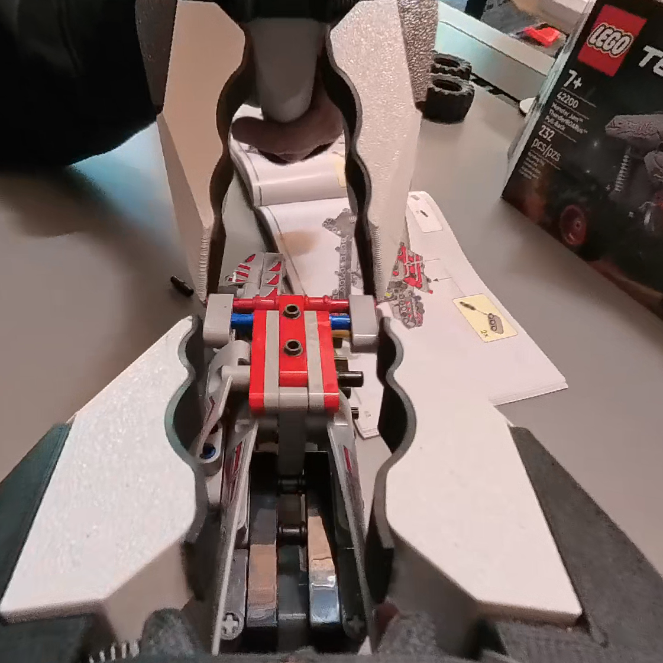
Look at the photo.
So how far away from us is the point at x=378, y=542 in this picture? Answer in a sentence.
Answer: It's about 74 mm away.
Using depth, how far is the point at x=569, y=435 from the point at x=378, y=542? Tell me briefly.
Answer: Roughly 214 mm in a straight line.
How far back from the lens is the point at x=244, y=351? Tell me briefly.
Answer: Roughly 137 mm from the viewpoint.
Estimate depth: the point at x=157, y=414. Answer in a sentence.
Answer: The camera is 89 mm from the point at x=157, y=414.
